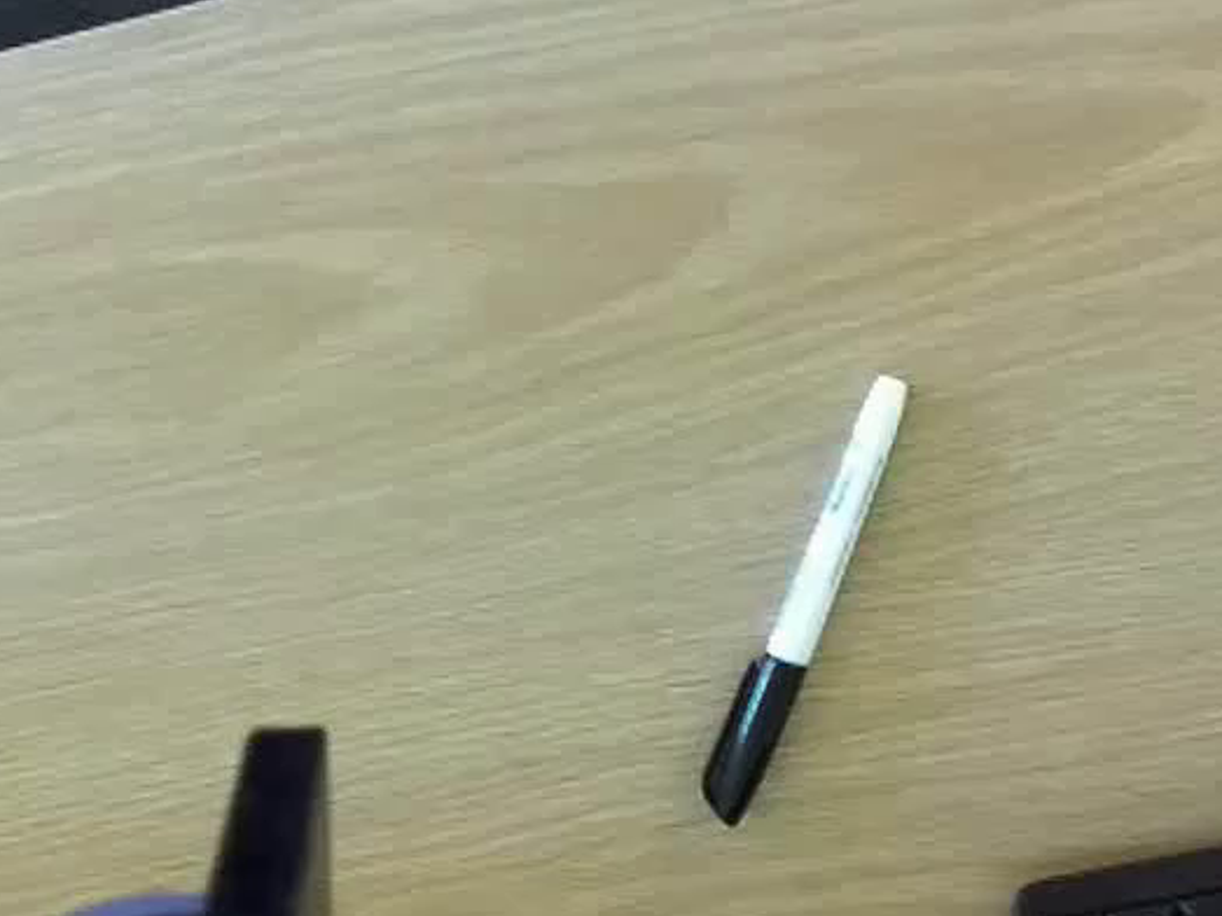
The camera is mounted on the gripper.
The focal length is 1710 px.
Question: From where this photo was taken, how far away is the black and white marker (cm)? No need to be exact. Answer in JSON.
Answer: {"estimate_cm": 51}

